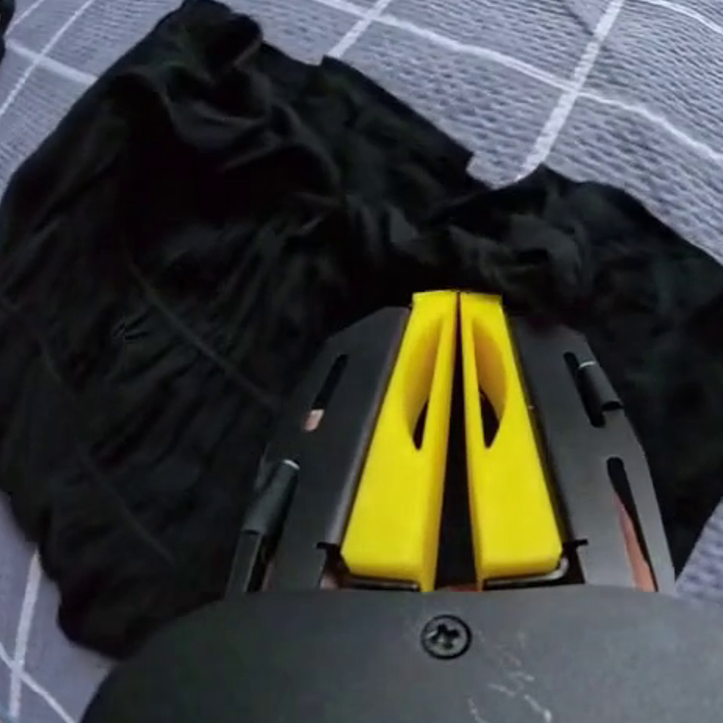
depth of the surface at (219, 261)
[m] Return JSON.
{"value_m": 0.204}
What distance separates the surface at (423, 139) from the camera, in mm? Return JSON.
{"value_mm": 204}
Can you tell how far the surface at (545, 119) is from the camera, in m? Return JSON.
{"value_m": 0.209}
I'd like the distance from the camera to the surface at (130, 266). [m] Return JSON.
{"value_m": 0.214}
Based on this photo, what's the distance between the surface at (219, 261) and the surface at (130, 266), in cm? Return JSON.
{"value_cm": 5.4}
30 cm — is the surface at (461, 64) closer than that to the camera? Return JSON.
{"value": true}
